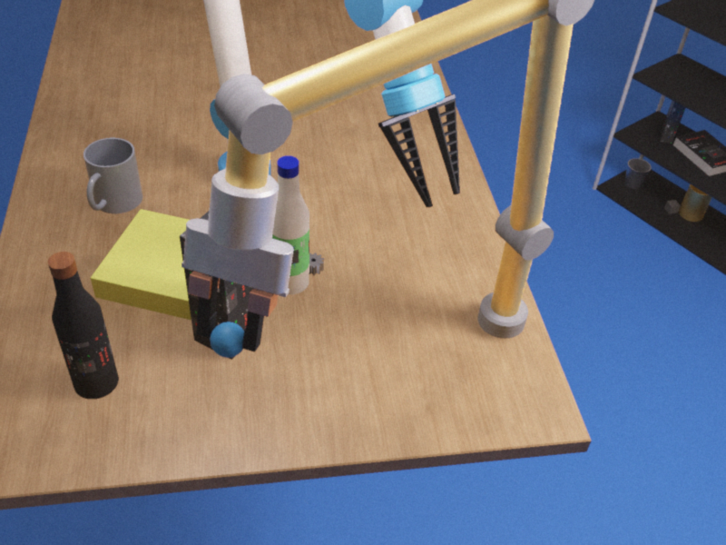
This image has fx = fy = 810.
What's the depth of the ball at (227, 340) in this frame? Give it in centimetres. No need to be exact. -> 89 cm
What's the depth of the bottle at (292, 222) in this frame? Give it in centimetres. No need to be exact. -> 115 cm
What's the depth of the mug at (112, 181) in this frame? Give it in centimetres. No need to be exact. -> 131 cm
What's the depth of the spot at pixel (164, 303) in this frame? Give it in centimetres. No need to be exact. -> 119 cm
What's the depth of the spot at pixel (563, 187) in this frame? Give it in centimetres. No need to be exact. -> 278 cm
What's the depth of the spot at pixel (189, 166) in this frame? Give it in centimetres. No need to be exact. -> 146 cm
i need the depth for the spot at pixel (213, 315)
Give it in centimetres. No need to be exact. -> 90 cm
